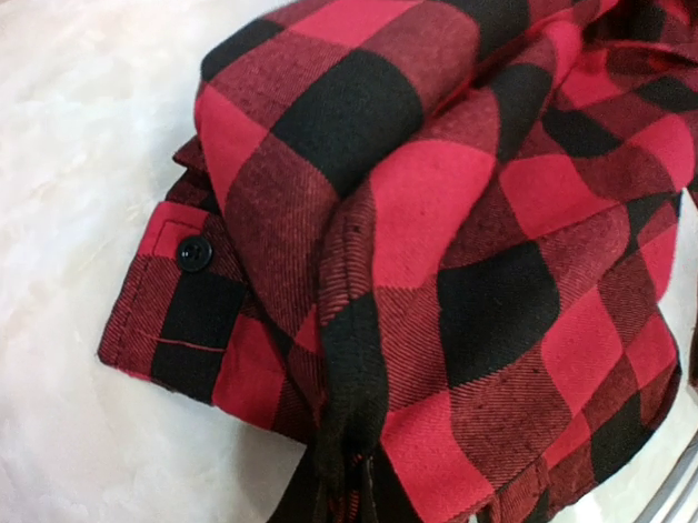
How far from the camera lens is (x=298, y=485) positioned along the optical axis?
0.221 feet

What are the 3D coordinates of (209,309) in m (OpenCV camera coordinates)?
(-0.041, 0.014, 0.107)

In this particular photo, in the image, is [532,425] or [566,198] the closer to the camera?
[532,425]

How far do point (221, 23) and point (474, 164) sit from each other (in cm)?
14.5

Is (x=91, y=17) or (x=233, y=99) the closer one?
(x=233, y=99)

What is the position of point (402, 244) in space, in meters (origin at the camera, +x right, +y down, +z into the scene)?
(0.014, -0.004, 0.098)

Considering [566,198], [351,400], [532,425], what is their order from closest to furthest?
1. [351,400]
2. [532,425]
3. [566,198]

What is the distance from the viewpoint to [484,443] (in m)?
0.095

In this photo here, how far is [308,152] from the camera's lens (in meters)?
0.095

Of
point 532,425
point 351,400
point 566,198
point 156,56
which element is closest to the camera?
point 351,400

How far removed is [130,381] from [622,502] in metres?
0.218

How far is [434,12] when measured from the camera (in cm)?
10.4

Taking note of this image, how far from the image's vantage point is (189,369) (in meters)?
0.103

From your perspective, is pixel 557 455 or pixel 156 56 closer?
pixel 557 455

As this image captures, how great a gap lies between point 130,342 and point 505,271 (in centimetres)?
12.0

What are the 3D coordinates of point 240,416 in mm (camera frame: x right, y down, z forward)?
(-32, 46, 103)

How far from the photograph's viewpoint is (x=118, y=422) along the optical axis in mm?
99

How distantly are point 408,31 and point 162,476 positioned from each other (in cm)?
16.1

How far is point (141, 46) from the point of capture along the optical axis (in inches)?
5.69

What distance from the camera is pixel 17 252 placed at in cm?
10.5

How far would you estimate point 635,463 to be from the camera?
13.1 centimetres

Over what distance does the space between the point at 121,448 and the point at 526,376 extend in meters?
0.130

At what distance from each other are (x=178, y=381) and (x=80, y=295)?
0.158ft
